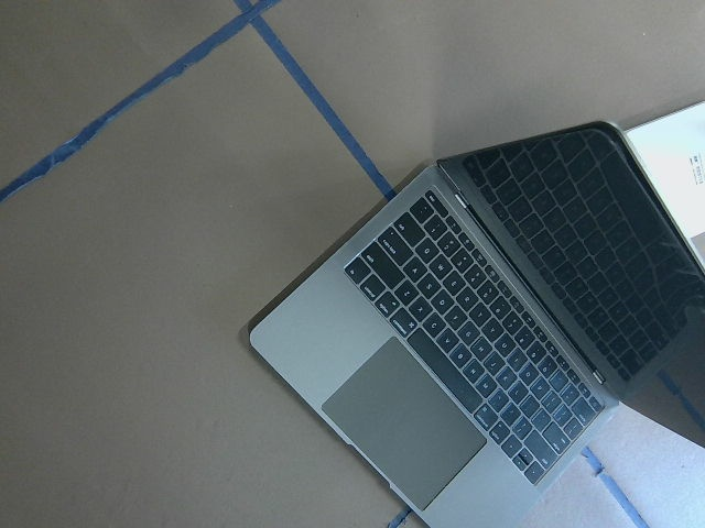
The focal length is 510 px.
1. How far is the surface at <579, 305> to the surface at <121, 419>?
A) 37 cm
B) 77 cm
A
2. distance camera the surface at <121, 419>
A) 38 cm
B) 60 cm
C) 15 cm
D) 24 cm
A
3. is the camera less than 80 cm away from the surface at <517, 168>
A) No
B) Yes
B
